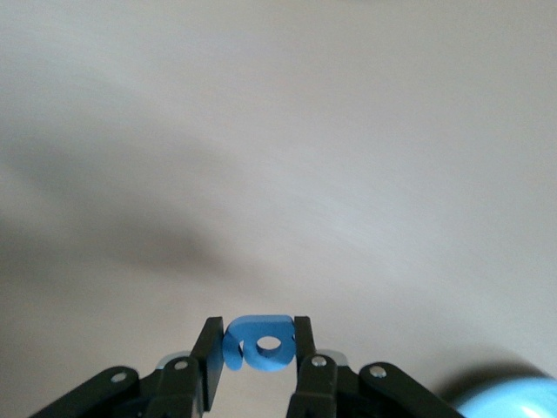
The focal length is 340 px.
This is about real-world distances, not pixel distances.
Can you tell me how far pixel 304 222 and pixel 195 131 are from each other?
10.2 cm

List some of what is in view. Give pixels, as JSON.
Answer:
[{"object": "small blue letter", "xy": [259, 342]}]

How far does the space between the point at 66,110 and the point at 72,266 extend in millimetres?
106

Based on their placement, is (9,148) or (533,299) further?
(533,299)

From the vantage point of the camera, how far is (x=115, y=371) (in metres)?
0.109

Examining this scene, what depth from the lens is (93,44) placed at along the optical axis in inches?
8.66

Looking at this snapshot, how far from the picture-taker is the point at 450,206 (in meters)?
0.269

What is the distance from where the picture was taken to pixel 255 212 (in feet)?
0.810

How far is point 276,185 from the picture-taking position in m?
0.247

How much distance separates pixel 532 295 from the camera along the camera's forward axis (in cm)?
28.9

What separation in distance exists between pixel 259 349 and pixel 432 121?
21.2 cm

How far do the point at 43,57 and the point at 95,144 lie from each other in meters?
0.062

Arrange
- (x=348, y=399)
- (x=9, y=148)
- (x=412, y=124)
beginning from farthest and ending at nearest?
(x=412, y=124), (x=9, y=148), (x=348, y=399)

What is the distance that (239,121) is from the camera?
239 millimetres

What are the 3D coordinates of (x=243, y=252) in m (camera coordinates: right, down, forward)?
(-0.027, 0.031, 0.249)

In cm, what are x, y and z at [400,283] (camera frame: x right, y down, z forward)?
(9.7, 5.9, 27.0)

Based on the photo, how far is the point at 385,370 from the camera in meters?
0.107

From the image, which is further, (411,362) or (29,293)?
(411,362)
